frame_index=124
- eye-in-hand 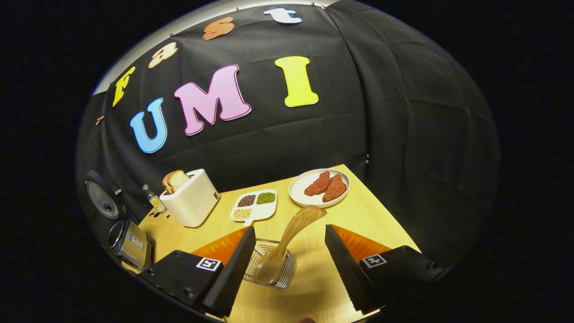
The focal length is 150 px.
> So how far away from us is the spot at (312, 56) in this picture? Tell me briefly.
Estimated at 52.1cm.
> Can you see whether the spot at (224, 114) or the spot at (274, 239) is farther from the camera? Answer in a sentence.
The spot at (224, 114) is more distant.
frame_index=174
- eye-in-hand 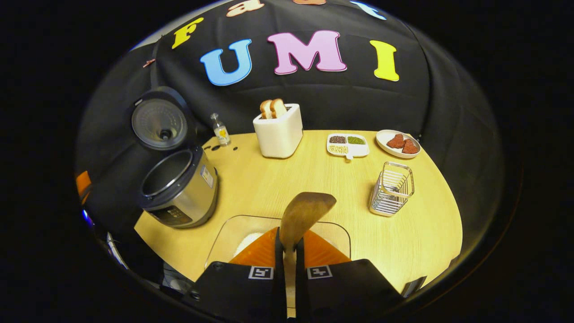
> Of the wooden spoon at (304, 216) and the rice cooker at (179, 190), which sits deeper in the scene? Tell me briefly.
Looks like the rice cooker.
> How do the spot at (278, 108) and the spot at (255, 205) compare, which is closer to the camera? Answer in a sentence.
The spot at (255, 205) is nearer.
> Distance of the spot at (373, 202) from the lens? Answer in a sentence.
The camera is 26.4cm from the spot at (373, 202).
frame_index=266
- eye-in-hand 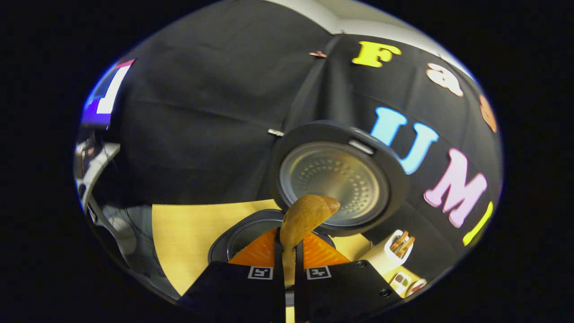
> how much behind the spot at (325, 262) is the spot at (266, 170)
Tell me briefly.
Just about 92.6cm.
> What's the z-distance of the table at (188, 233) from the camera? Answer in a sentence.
It's about 30.1cm away.
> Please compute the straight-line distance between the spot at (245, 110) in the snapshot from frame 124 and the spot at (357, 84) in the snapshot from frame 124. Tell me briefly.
approx 60.3cm
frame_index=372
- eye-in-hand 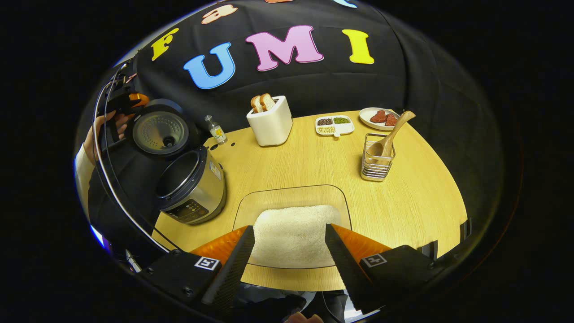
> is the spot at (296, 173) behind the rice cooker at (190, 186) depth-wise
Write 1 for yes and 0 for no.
1
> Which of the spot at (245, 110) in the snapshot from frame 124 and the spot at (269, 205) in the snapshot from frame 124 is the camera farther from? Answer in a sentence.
It's the spot at (245, 110) in the snapshot from frame 124.
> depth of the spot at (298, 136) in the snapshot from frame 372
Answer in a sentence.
The spot at (298, 136) in the snapshot from frame 372 sits about 59.2cm away.
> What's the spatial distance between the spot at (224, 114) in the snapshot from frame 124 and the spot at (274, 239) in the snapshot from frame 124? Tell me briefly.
60.8cm or so.
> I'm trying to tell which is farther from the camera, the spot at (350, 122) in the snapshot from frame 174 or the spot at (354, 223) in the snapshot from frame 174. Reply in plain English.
The spot at (350, 122) in the snapshot from frame 174, by depth.
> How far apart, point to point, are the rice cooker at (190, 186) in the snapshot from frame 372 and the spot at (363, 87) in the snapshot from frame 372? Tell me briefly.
96.5cm
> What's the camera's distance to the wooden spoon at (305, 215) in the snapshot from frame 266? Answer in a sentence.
It's about 9.5cm away.
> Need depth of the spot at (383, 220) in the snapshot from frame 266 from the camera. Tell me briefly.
Roughly 18.4cm.
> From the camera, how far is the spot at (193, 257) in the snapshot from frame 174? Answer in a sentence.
It's roughly 22.9cm from the lens.
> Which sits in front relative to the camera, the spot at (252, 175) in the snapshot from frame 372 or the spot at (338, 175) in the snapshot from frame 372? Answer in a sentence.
The spot at (338, 175) in the snapshot from frame 372 is closer.
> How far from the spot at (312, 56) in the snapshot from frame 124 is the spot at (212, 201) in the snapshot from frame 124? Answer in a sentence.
I'd say 90.4cm.
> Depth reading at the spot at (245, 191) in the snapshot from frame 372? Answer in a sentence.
I'd say 43.5cm.
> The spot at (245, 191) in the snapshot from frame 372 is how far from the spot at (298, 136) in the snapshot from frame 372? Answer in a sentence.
It comes to 33.3cm.
